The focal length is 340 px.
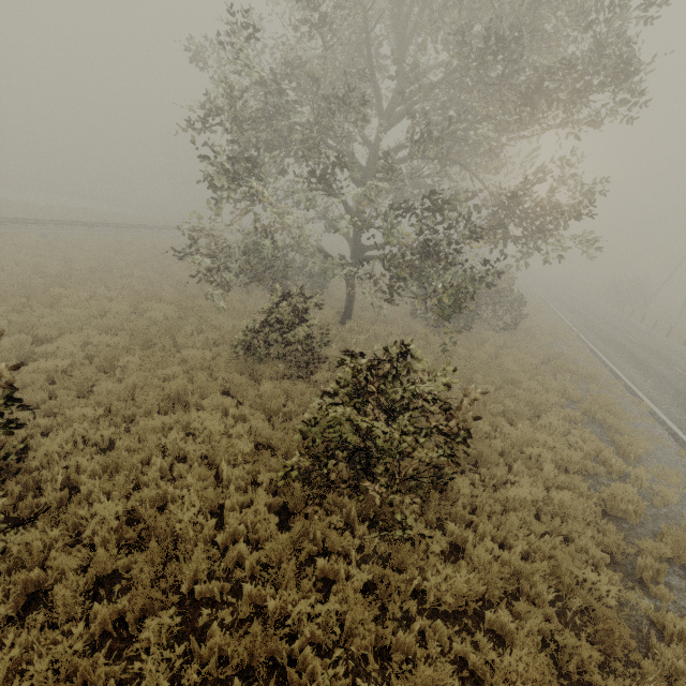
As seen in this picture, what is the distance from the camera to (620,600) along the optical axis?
18.3 feet

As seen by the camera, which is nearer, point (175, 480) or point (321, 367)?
point (175, 480)

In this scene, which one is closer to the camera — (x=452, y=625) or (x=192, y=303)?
(x=452, y=625)

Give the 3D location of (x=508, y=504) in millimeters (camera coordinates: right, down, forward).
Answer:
(3387, 3300, 7016)

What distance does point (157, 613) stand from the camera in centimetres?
423

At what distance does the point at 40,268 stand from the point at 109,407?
40.2ft

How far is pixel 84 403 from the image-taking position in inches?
282

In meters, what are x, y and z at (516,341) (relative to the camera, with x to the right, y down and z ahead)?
(8.89, -0.08, 17.61)

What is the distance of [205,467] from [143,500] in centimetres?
128

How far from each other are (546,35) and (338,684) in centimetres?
1429

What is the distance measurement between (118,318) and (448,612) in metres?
12.7

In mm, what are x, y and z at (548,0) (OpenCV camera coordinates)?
(5652, -9431, 9445)

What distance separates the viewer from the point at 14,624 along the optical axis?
159 inches

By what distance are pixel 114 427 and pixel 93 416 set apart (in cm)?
81

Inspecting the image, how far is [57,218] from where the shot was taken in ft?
100

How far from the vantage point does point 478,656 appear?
4359 millimetres

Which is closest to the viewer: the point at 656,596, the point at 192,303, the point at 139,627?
the point at 139,627

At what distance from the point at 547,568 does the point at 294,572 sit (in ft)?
12.6

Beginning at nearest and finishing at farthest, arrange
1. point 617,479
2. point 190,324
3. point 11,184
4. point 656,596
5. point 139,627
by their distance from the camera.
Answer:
1. point 139,627
2. point 656,596
3. point 617,479
4. point 190,324
5. point 11,184

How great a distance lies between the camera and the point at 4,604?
4168 mm

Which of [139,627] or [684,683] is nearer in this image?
[139,627]

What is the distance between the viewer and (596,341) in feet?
69.4
